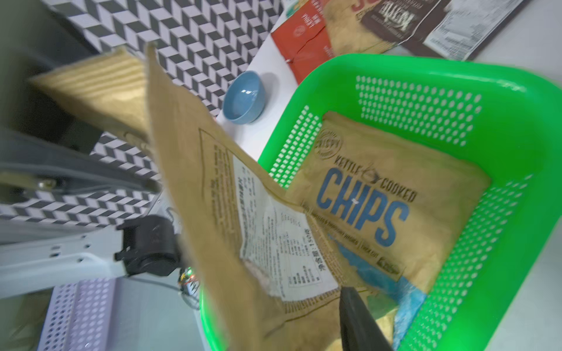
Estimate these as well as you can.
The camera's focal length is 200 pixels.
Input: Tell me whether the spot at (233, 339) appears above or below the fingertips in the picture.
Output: Below
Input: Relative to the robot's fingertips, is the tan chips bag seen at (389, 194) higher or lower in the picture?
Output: Higher
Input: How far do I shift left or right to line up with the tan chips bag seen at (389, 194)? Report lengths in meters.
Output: Right by 0.10m
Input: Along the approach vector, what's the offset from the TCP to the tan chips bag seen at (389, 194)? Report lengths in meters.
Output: About 0.14m
